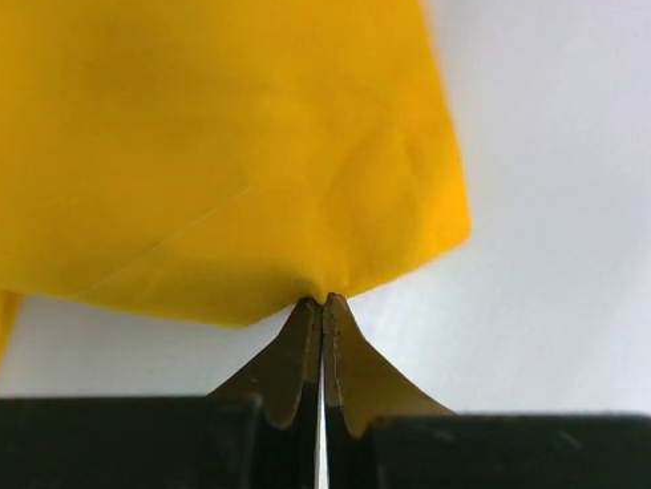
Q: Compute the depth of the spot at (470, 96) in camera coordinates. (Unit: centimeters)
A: It's about 14.9cm away.
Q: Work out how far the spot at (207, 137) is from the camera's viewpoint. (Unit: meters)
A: Its depth is about 0.136m.
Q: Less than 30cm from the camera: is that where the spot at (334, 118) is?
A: Yes.
